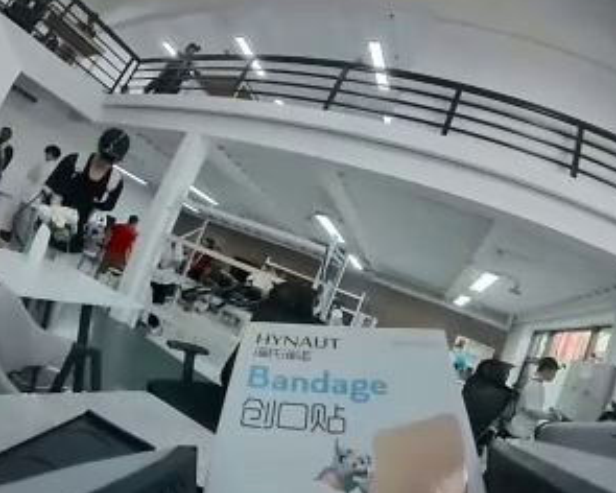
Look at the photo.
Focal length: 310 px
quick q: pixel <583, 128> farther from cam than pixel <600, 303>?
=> nope
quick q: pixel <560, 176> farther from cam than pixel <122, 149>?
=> yep
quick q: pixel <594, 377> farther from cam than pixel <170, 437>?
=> yep
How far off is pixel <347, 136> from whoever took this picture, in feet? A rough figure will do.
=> It's 10 feet away.
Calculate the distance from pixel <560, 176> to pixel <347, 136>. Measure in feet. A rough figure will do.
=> It comes to 7 feet.
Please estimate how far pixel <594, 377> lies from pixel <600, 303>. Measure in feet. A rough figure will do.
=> 5 feet or so.
